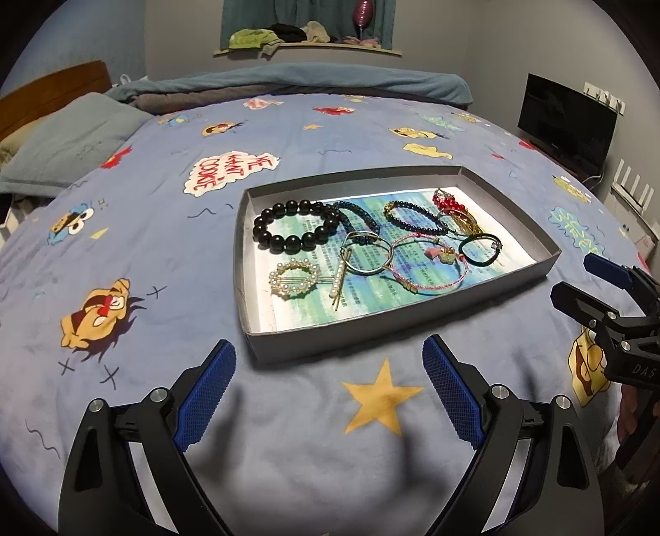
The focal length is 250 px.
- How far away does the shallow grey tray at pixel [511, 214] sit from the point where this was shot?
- 24.0 cm
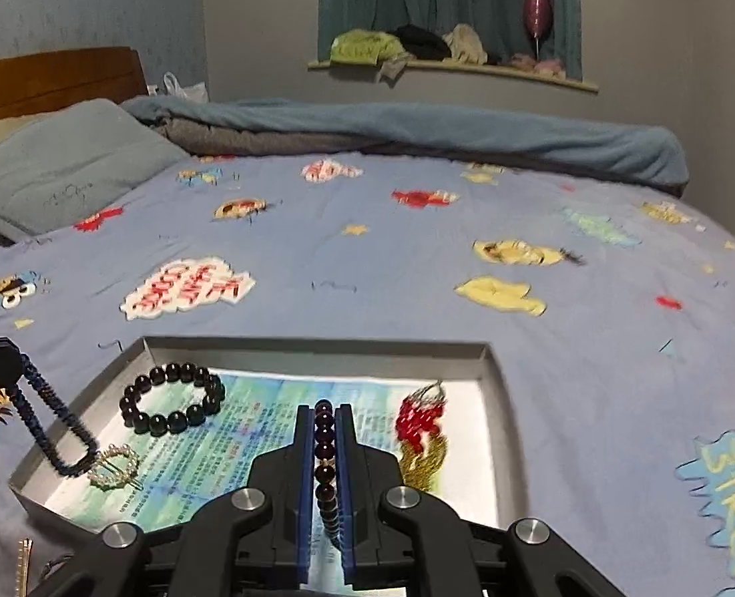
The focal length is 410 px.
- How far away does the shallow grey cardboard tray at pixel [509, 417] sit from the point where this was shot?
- 22.9 cm
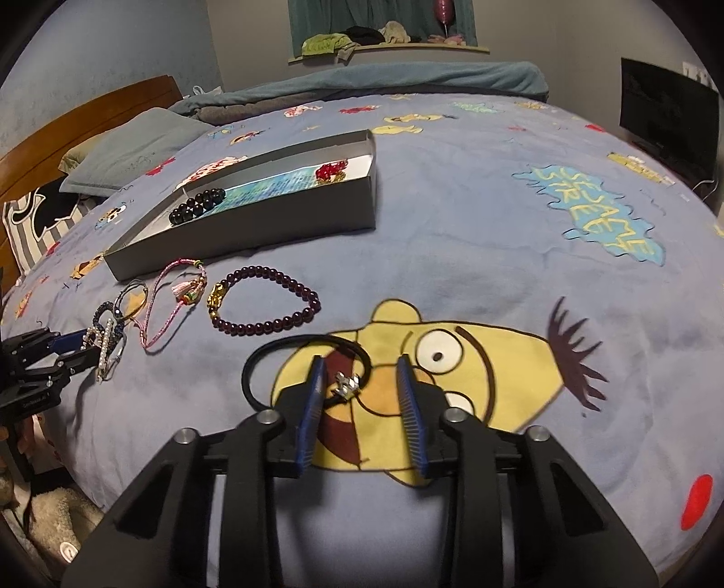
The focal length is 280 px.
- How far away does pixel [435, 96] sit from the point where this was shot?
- 78.8 cm
